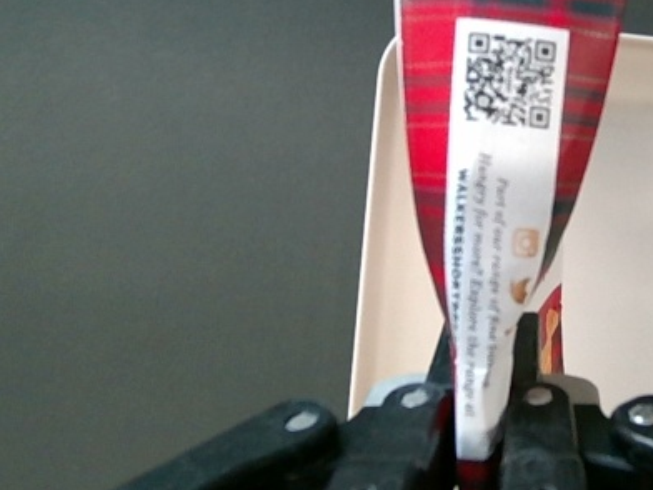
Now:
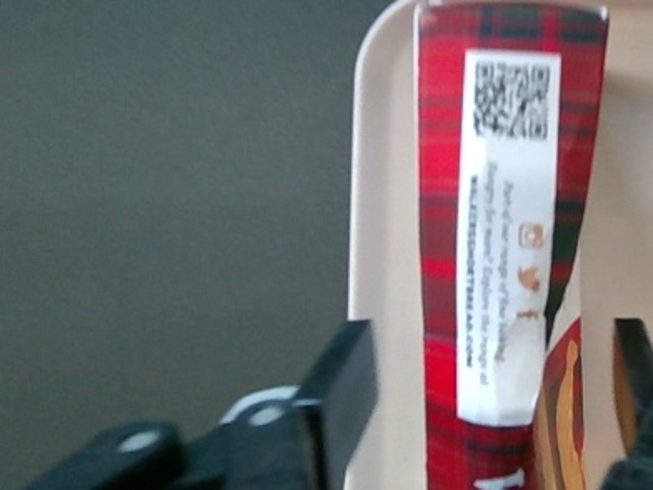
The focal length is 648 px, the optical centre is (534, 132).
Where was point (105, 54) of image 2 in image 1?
[189, 45]
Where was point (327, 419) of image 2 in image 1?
on the gripper
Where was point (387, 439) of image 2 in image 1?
[380, 324]
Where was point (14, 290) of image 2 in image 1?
[112, 210]
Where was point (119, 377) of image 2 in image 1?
[188, 276]
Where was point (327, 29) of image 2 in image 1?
[354, 39]
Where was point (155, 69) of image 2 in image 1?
[226, 58]
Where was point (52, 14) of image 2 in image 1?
[150, 12]
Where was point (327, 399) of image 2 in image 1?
on the gripper
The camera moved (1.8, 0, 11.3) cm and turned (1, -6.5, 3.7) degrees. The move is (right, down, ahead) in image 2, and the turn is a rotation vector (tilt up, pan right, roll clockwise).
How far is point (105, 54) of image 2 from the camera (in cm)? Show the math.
Same point in image 1: (189, 45)
Lens distortion: small
With the camera's turn undone = (189, 45) rotated by (-1, 6.5, -3.7) degrees = (275, 80)
Shift in x = 275 - 105 = 170 px
Pixels from centre = 275 - 534 = -259 px
Depth = (focal length * move right - pixels from centre * move ahead) / shift = (648 * 1.8 - (-259) * 11.3) / 170 = (1166.4 - (-2926.7)) / 170 = 4093.1 / 170 = 24.1 cm
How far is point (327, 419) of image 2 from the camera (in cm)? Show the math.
Same point in image 1: it moves with the camera, so can't triangulate
Depth by eye ≈ 12.2 cm
